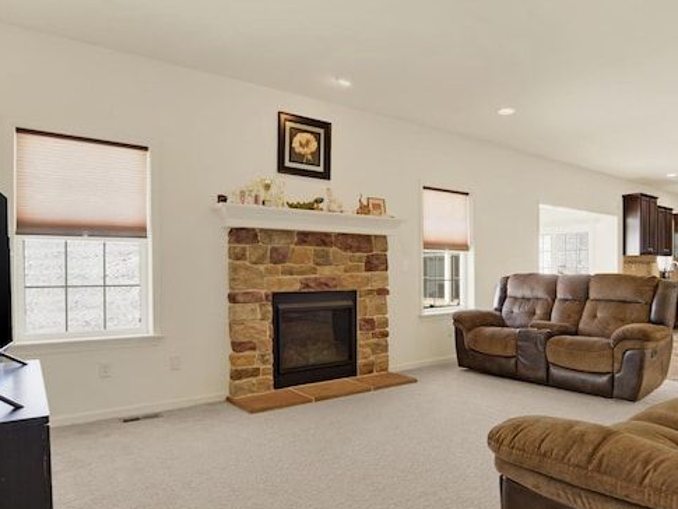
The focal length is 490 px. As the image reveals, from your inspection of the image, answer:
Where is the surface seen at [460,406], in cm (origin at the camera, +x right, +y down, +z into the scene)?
(98, 122, 388)

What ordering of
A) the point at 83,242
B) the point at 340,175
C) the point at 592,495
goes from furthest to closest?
the point at 340,175 → the point at 83,242 → the point at 592,495

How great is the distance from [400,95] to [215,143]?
176 cm

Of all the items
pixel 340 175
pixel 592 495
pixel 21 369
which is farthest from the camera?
pixel 340 175

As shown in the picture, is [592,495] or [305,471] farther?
[305,471]

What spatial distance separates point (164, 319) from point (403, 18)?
2829mm

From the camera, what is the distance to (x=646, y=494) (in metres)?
1.13

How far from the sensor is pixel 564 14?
310 cm

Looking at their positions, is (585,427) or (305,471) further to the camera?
(305,471)

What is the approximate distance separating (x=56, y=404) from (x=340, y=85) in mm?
3364

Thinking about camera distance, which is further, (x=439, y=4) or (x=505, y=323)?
(x=505, y=323)

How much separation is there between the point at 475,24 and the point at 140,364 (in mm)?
3444

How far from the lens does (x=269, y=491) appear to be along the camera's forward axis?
246 cm

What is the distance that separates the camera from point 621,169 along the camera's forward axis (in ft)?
25.6

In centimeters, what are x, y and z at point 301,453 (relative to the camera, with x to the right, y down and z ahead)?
(-22, 119, 294)

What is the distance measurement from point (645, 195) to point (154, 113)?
821 centimetres

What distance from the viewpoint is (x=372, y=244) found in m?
5.06

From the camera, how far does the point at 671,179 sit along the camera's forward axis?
857 cm

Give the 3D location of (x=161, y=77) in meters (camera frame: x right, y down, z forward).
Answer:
(-1.39, -1.40, 4.07)

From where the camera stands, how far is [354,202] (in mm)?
5081

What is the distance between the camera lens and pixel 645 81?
4166 millimetres

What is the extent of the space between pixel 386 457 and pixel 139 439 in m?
1.62

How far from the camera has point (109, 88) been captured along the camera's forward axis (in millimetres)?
3862
